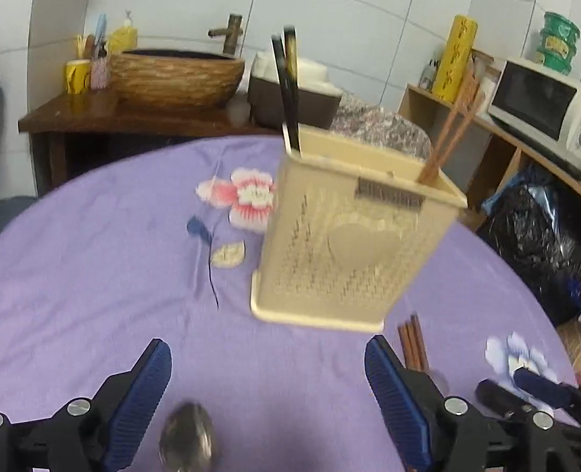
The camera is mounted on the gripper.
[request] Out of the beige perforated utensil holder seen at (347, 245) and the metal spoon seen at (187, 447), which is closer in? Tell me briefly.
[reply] The metal spoon.
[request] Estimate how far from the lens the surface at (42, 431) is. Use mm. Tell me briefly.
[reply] That's 54 mm.
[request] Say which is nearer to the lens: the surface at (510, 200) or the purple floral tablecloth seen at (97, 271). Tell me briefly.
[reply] The purple floral tablecloth seen at (97, 271) is the nearer one.
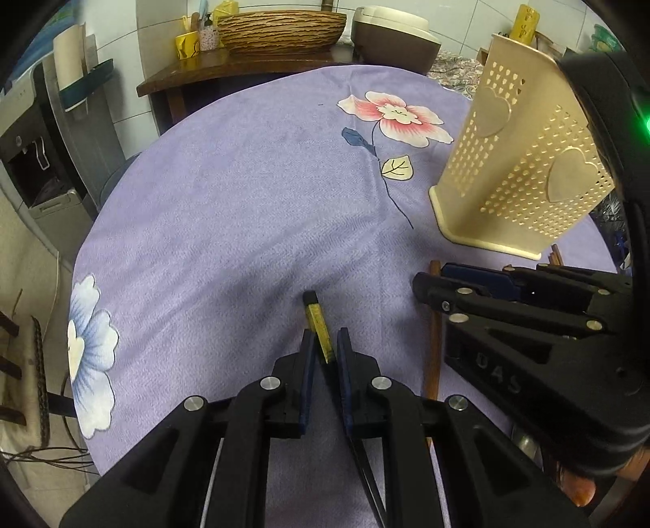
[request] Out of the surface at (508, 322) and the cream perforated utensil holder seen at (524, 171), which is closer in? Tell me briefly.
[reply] The surface at (508, 322).
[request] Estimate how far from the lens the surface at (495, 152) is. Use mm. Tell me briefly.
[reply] That's 108 mm.
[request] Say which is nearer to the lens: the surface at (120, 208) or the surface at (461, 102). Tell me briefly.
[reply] The surface at (120, 208) is the nearer one.
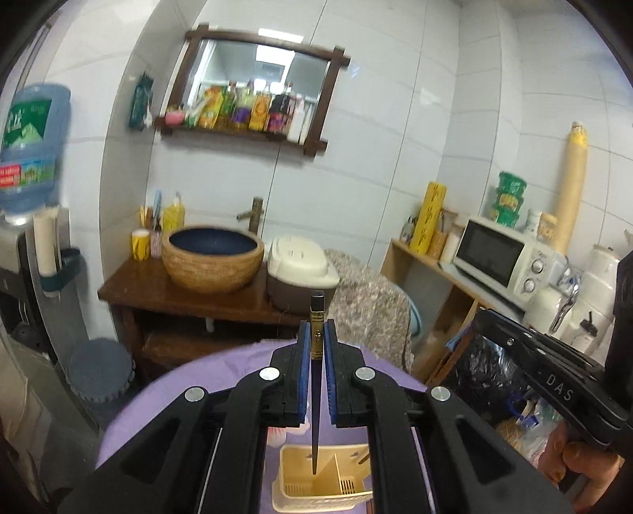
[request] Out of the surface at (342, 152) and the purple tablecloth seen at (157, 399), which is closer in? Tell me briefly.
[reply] The purple tablecloth seen at (157, 399).
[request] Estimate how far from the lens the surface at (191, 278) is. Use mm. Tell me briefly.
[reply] That's 672 mm.
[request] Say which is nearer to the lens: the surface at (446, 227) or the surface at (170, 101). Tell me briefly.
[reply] The surface at (170, 101) is the nearer one.
